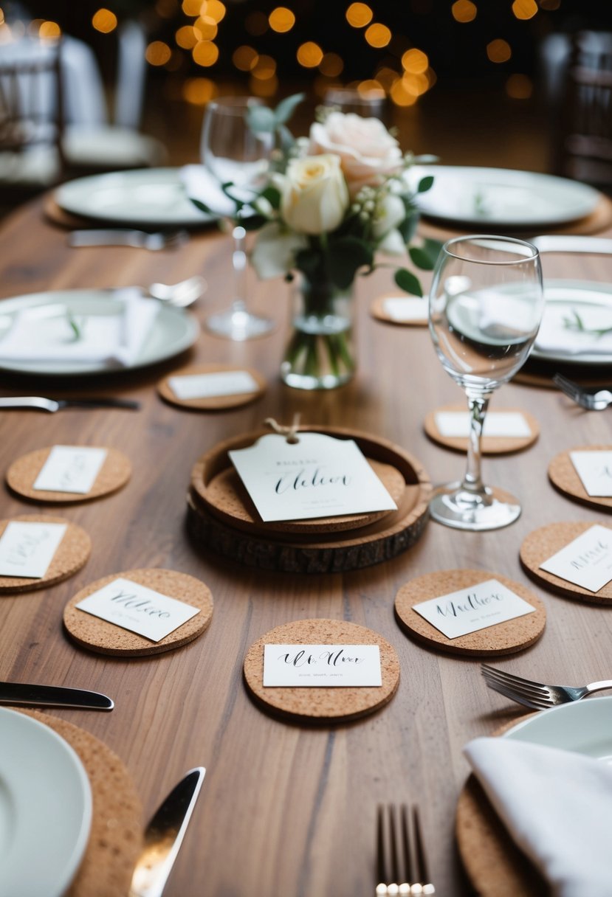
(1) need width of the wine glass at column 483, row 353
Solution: approximately 70 mm
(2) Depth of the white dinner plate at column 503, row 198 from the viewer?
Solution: approximately 1943 mm
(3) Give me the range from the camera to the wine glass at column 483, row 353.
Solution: approximately 1057 mm
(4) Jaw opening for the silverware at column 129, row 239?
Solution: approximately 21 mm
